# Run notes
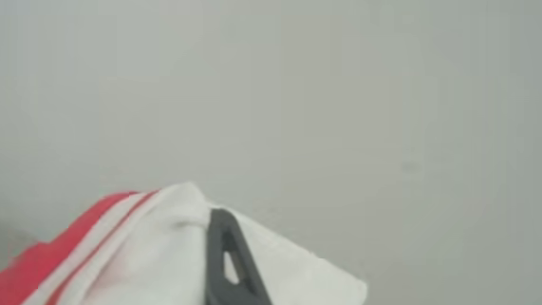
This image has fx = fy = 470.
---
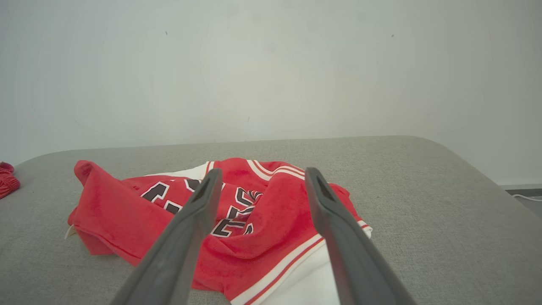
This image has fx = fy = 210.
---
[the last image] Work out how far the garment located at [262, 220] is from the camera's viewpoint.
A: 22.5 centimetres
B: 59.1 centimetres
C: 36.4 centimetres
A
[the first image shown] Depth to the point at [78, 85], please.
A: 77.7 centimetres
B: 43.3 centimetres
B
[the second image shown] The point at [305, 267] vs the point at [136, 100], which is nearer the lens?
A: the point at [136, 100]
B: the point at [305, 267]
B
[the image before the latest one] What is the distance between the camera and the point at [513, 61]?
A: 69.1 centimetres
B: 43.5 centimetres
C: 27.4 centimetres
B
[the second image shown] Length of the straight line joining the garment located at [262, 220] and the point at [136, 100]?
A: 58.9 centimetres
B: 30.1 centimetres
A
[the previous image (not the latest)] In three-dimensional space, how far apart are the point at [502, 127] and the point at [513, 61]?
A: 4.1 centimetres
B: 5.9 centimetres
B
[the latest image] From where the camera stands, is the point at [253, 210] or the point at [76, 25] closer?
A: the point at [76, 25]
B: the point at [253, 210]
B
